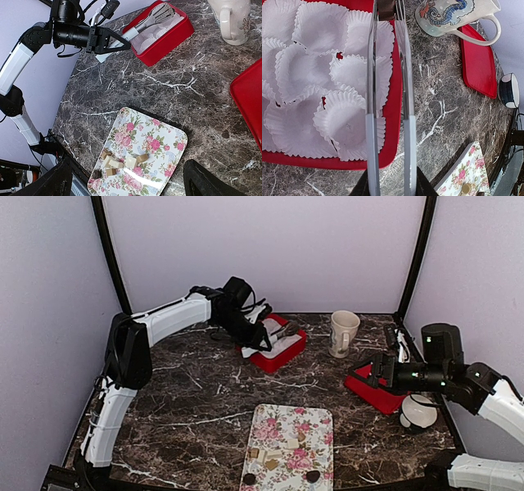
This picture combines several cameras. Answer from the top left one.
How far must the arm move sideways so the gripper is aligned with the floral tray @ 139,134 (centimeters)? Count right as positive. 3
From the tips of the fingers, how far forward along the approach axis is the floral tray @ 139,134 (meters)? 0.21
